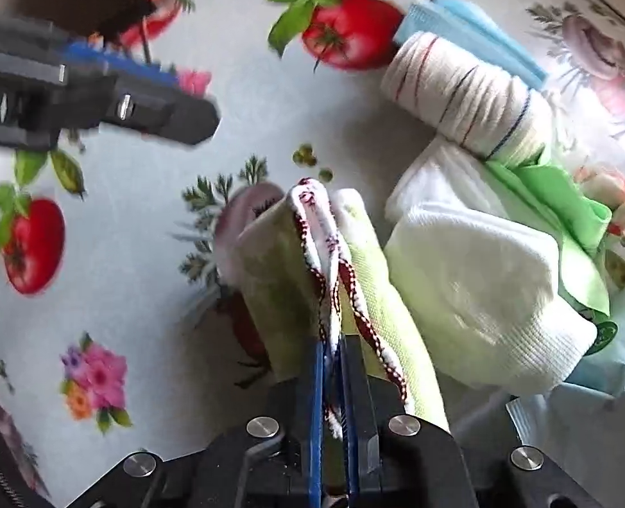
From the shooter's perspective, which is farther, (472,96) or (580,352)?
(472,96)

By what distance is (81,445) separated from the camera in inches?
7.48

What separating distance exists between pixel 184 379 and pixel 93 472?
0.313 feet

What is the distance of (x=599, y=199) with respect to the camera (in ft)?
0.46

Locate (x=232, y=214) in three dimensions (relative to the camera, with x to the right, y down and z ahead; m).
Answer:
(-0.042, -0.021, 0.202)

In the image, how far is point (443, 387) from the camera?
0.564 feet

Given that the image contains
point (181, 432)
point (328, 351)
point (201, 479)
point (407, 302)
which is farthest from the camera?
point (181, 432)

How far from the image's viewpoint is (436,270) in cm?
14.1

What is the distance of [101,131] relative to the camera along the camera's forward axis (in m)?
0.23

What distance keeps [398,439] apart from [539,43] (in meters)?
0.25

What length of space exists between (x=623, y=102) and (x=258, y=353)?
0.27m

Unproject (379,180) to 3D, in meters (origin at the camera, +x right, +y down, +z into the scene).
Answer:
(0.034, -0.037, 0.195)

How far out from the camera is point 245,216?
7.92 inches

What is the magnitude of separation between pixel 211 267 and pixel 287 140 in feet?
0.26

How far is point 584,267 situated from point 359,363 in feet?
0.36

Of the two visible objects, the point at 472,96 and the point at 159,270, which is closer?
the point at 472,96

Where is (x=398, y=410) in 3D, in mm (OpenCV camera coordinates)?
(20, 37, 86)

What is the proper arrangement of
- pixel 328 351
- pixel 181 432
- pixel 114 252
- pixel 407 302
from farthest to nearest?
pixel 114 252
pixel 181 432
pixel 407 302
pixel 328 351

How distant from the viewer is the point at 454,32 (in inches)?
6.78

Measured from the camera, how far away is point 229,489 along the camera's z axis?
0.202ft

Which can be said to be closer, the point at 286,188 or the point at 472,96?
the point at 472,96

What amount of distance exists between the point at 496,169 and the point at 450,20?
87 mm

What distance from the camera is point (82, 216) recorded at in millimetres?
217
